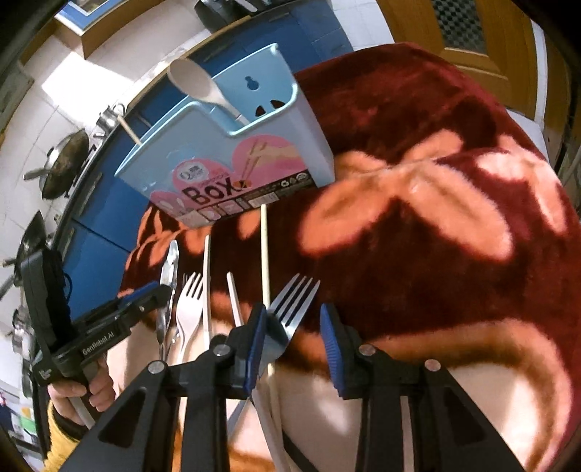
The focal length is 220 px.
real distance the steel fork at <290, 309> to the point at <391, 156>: 15.0cm
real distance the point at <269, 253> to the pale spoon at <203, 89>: 14.6cm
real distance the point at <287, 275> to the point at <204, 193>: 10.6cm
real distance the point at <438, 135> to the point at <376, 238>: 11.9cm
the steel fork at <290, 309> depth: 12.6cm
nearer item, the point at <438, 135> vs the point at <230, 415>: the point at <230, 415>
